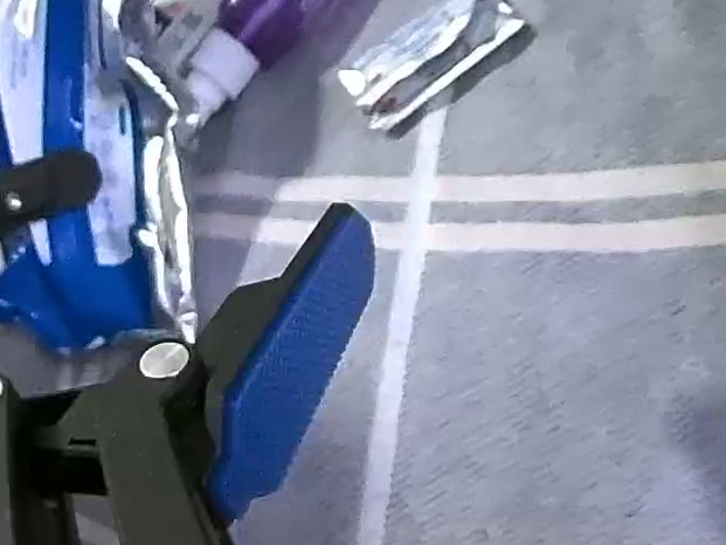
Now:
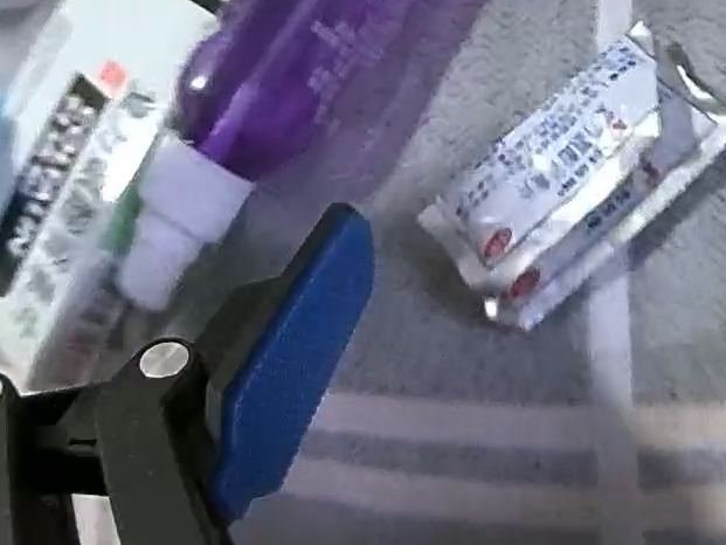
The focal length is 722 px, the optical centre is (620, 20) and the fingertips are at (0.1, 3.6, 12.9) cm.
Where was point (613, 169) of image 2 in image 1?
[444, 42]
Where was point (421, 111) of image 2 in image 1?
[360, 27]
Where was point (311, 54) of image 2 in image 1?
out of view
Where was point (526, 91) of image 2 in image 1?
[416, 14]
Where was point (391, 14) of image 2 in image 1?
out of view
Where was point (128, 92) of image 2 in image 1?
[185, 15]
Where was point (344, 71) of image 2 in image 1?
[320, 3]
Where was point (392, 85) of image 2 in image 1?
[347, 14]
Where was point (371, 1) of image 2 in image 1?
out of view
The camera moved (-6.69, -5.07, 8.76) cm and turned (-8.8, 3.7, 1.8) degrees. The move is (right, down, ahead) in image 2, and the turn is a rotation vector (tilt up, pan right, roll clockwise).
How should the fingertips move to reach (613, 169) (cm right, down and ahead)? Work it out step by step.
Same point in image 1: (444, 42)
Lens distortion: small
With the camera's turn undone = (444, 42) rotated by (8.8, -3.7, -1.8) degrees = (391, -64)
Disparity in y = -64 − 169 = -233 px
Pixels from centre = -64 − 20 = -84 px
Depth = (focal length × move down − pixels from centre × move ahead) / disparity = (722 × (-5.07) − (-84) × 8.76) / (-233) = (-3660.54 − (-735.84)) / (-233) = -2924.7 / (-233) = 12.6 cm
Right of the camera = (x − centre x) × depth / focal length = (613 − 620) × 12.6 / 722 = -0.1 cm
Down from the camera = (y − centre y) × depth / focal length = (169 − 20) × 12.6 / 722 = 2.6 cm
Offset = (right, down, depth) − fingertips = (-0.1, 2.6, 12.6) − (0.1, 3.6, 12.9) = (-0.2, -1.0, -0.3) cm
Between the fingers? maybe
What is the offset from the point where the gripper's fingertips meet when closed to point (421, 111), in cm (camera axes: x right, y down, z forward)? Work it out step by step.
Same point in image 1: (360, 27)
Lens distortion: small
With the camera's turn undone = (360, 27) rotated by (8.8, -3.7, -1.8) degrees = (302, -77)
Disparity in y = -77 − 111 = -188 px
Pixels from centre = -77 − 20 = -97 px
Depth = (focal length × move down − pixels from centre × move ahead) / disparity = (722 × (-5.07) − (-97) × 8.76) / (-188) = (-3660.54 − (-849.72)) / (-188) = -2810.82 / (-188) = 15.0 cm
Right of the camera = (x − centre x) × depth / focal length = (421 − 620) × 15.0 / 722 = -4.1 cm
Down from the camera = (y − centre y) × depth / focal length = (111 − 20) × 15.0 / 722 = 1.9 cm
Offset = (right, down, depth) − fingertips = (-4.1, 1.9, 15.0) − (0.1, 3.6, 12.9) = (-4.2, -1.7, 2.1) cm
Between the fingers? no
